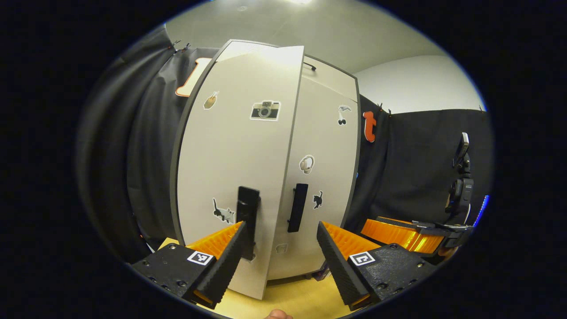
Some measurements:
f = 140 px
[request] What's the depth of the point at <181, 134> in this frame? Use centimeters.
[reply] The point at <181, 134> sits 23 cm from the camera.
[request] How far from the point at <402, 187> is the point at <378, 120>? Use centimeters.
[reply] distance from the point at <378, 120> to the point at <402, 187> is roughly 66 cm
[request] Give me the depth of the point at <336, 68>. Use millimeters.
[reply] The distance between the lens and the point at <336, 68> is 386 mm.
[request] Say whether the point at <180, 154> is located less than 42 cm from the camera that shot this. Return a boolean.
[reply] true
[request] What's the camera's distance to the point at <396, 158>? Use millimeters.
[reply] The distance between the lens and the point at <396, 158> is 896 mm.
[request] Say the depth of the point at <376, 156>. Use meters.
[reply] The point at <376, 156> appears at a camera distance of 0.91 m.
